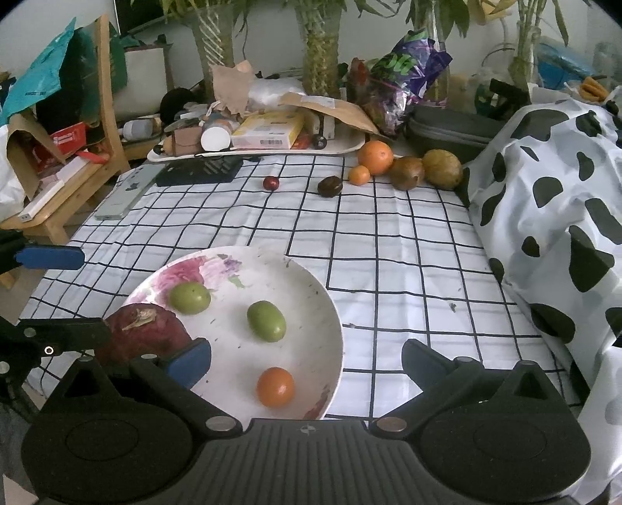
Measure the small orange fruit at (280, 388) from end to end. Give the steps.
Physical span ~ 2.7 cm
Endpoints: (255, 388), (295, 388)
Apparent span = 295 - 255 = 40 px
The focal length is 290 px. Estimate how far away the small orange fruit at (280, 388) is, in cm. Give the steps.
Depth = focal length * physical span / apparent span = 290 * 2.7 / 40 = 19.6 cm
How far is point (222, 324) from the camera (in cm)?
24.6
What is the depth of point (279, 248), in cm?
31.5
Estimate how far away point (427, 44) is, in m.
0.347
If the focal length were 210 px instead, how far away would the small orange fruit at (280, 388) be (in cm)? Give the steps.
Depth = focal length * physical span / apparent span = 210 * 2.7 / 40 = 14.2 cm
